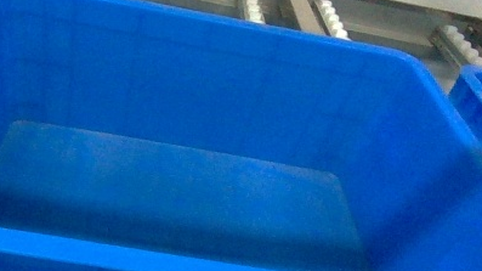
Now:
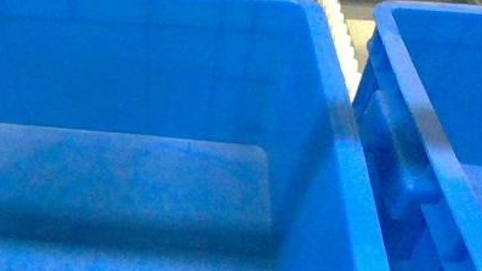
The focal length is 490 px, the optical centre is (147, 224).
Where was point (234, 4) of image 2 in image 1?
[351, 53]
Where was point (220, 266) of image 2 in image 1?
out of view
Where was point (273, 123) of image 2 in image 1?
[354, 154]
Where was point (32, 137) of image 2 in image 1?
[132, 148]
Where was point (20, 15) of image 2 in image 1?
[158, 37]
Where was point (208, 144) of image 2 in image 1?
[289, 166]
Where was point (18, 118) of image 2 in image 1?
[118, 128]
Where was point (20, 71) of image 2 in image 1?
[138, 86]
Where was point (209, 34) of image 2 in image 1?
[323, 74]
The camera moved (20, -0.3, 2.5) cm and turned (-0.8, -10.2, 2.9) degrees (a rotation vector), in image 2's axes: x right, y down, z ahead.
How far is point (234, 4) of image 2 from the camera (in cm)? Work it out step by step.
In image 1: (351, 53)
Lens distortion: small
Corrected for the turn = (351, 53) rotated by (0.8, 10.2, -2.9) degrees = (454, 15)
Disparity in x = 454 - 234 = 220 px
Pixels from centre = 454 - 147 = 307 px
Depth = (focal length × move right - pixels from centre × move ahead) / disparity = (490 × 20 - 307 × 2.5) / 220 = (9800 - 767.5) / 220 = 9032.5 / 220 = 41.1 cm
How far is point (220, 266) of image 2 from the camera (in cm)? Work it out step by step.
In image 1: out of view, so can't triangulate
Estimated depth ≈ 42.0 cm
